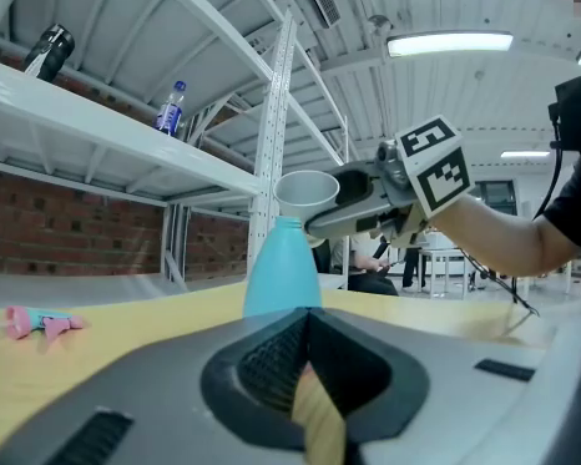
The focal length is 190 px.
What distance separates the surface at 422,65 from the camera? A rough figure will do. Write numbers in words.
one hundred thirty-four centimetres
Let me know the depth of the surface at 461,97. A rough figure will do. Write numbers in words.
one hundred fifty-nine centimetres
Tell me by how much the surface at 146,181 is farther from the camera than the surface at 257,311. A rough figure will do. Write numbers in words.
thirty-four centimetres
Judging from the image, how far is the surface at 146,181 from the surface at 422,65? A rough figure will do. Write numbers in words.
two hundred seventy-one centimetres
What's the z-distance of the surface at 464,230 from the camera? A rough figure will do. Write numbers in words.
nineteen centimetres
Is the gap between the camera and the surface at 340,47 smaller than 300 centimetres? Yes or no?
yes
